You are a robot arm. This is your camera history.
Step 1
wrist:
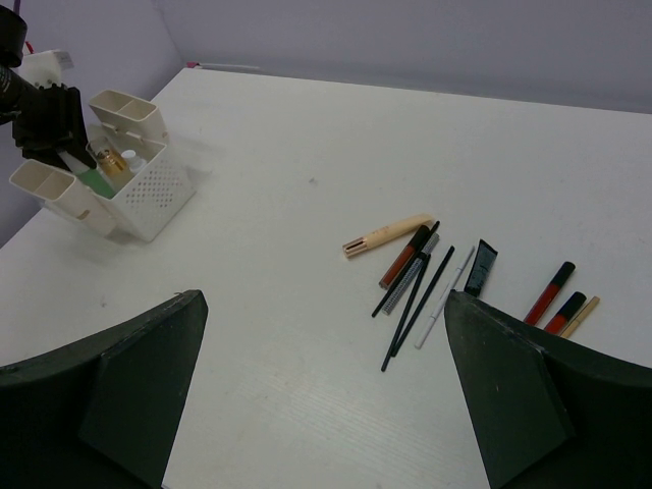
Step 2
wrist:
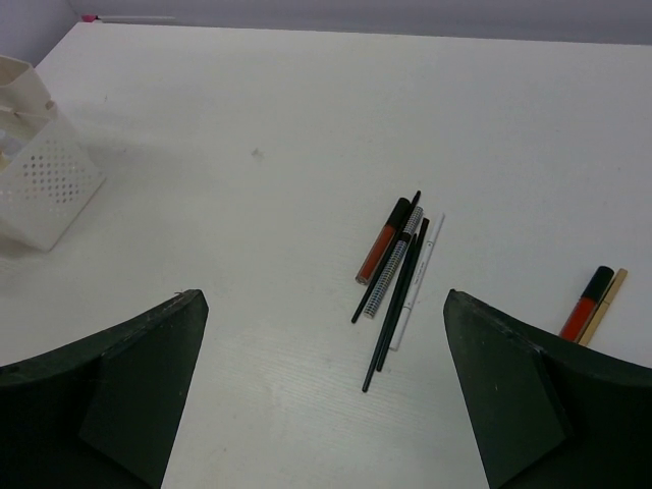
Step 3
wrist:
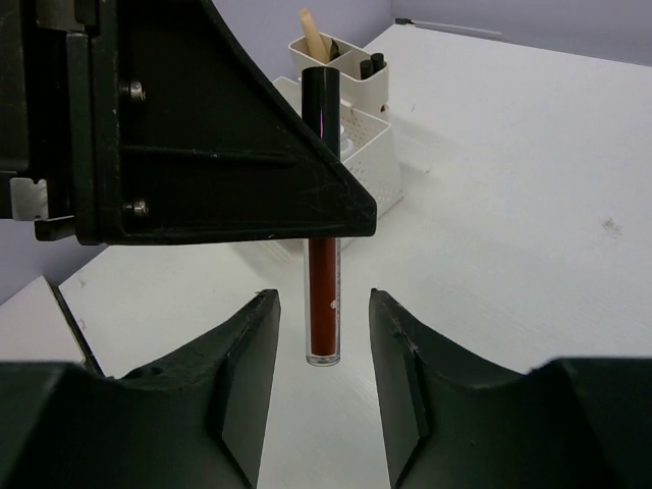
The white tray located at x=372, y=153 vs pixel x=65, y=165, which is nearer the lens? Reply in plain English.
Depth-wise, of the white tray located at x=372, y=153 and pixel x=65, y=165, the nearer is pixel x=65, y=165.
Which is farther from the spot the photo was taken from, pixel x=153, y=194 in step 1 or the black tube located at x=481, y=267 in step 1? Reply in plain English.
Of pixel x=153, y=194 in step 1 and the black tube located at x=481, y=267 in step 1, the more remote from the camera is pixel x=153, y=194 in step 1.
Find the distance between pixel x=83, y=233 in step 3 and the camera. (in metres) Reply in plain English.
The estimated depth of pixel x=83, y=233 in step 3 from the camera is 0.096 metres.
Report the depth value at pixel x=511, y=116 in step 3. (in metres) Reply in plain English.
Relative to the camera, pixel x=511, y=116 in step 3 sits at a depth of 0.495 metres.
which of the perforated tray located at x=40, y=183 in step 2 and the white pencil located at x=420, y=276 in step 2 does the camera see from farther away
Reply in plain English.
Between the perforated tray located at x=40, y=183 in step 2 and the white pencil located at x=420, y=276 in step 2, the more distant from the lens is the perforated tray.
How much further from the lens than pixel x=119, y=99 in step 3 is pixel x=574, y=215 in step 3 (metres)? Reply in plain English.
The distance from the camera to pixel x=574, y=215 in step 3 exceeds that to pixel x=119, y=99 in step 3 by 0.292 metres.
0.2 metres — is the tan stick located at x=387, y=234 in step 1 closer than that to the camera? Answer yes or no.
No.
